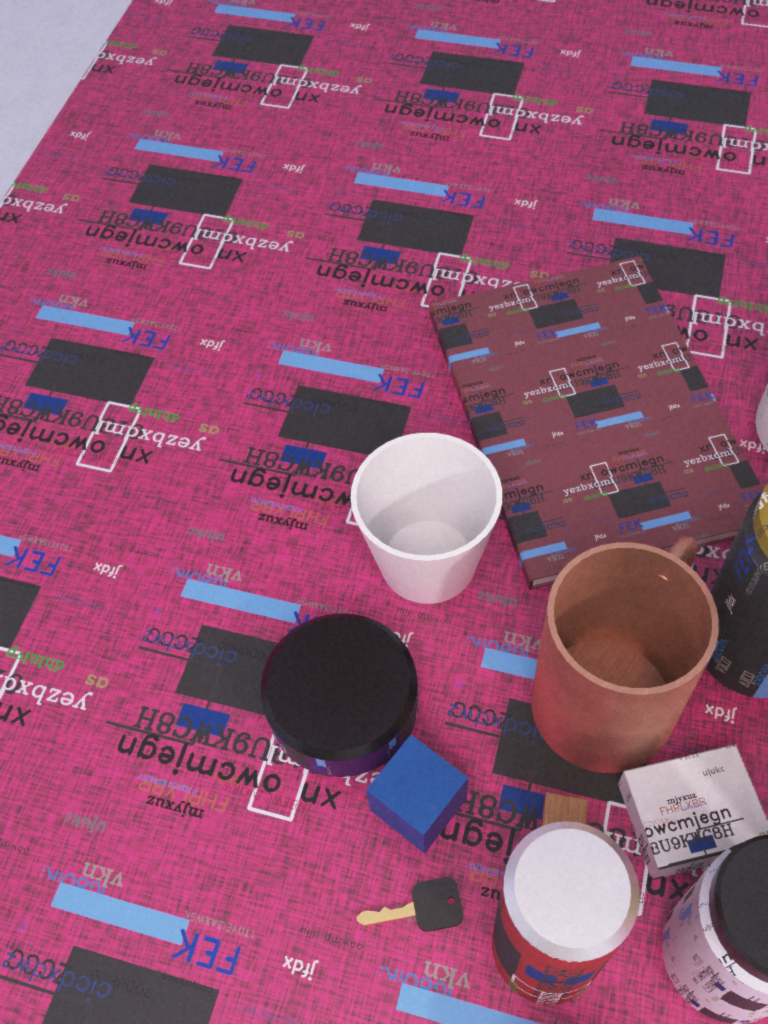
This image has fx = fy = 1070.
distance camera the cube at (x=417, y=793)
Measure in mm. Tell me briefly.
Close to 536 millimetres.
Distance from the cube at (x=417, y=793) to the cup at (x=427, y=513)? Measure in mm. Tell me briefly.
Roughly 183 millimetres in a straight line.
does the camera sit more than 380 millimetres from the mug at (x=624, y=642)
(yes/no)
yes
I want to know how far the can at (x=562, y=911) is from the camera. Measure in mm. Tell me briefly.
Somewhere near 411 millimetres.
